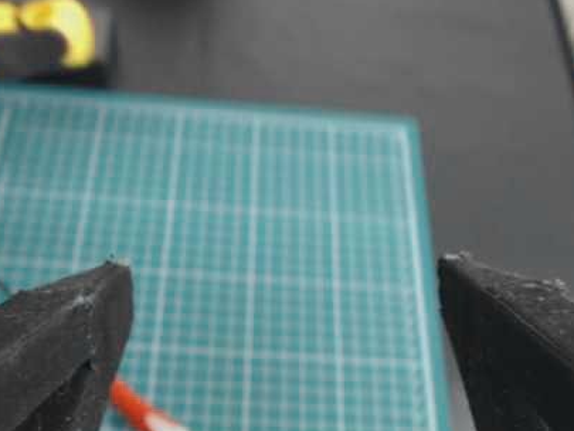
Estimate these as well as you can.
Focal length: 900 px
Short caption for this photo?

Gripper over a green gridded mat

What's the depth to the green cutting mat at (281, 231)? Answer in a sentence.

It's 552 millimeters away.

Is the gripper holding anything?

No, it's empty.

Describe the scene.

A green mat with a pale grid lies on a dark surface, seen between two dark gripper fingers. A red-orange object with a whitish end is partly visible at the bottom, and a black and yellow object sits at the top left. The view is rather blurry.

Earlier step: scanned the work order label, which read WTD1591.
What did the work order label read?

The work order label read WTD1591.

